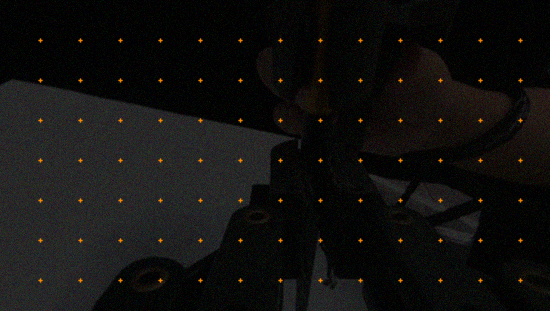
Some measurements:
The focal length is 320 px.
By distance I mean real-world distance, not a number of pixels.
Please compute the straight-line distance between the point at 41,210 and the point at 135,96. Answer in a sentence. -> The distance separating the point at 41,210 and the point at 135,96 is roughly 1043 millimetres.
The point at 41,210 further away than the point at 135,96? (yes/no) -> No.
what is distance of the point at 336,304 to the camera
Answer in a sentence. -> In this image, the depth of the point at 336,304 is roughly 260 millimetres.
